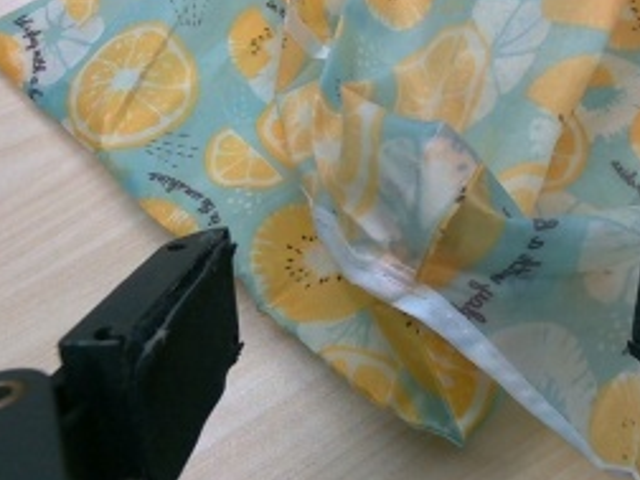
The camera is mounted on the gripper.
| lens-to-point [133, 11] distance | 23 cm. |
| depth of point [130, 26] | 23 cm. |
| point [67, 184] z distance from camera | 21 cm. |
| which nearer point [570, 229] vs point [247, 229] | Point [570, 229]. |
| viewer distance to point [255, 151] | 20 cm. |
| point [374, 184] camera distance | 14 cm. |
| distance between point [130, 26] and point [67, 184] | 7 cm. |
